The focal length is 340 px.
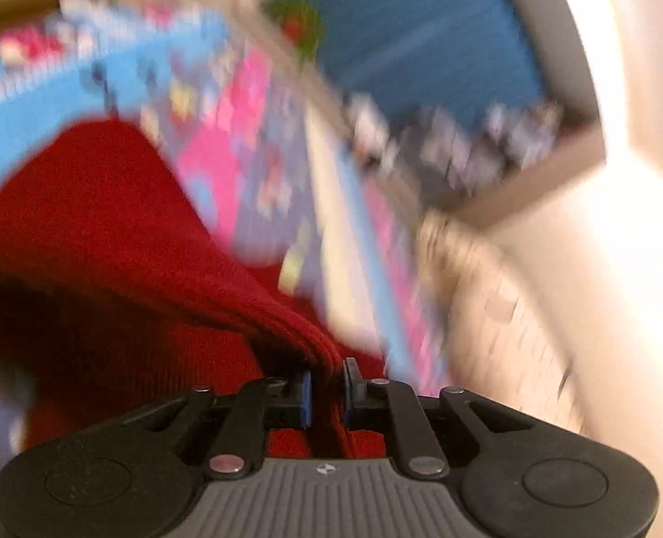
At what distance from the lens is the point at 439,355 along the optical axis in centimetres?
114.1

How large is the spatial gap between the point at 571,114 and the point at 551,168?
65.8 centimetres

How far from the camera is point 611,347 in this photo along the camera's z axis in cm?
158.0

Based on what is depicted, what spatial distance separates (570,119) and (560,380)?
86.16 inches

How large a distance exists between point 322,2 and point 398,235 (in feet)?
5.588

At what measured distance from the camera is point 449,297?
146.2 centimetres

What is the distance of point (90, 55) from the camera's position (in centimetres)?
29.4

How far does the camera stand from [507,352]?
1102 millimetres

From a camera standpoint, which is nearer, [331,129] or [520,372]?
[520,372]

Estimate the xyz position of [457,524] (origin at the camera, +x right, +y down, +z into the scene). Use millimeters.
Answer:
(21, 42, 41)

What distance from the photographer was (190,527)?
0.039 m

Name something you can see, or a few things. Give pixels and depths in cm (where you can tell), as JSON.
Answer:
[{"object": "sheet", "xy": [229, 159], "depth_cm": 52.2}, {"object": "red garment", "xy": [109, 261]}]

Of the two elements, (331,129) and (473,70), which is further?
(473,70)

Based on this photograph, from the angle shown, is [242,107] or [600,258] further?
[600,258]

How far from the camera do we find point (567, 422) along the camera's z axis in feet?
3.251

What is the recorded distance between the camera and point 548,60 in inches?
76.91

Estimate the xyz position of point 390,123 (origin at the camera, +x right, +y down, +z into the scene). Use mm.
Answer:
(459, -1130, 2444)

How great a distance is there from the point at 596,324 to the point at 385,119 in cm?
210.3
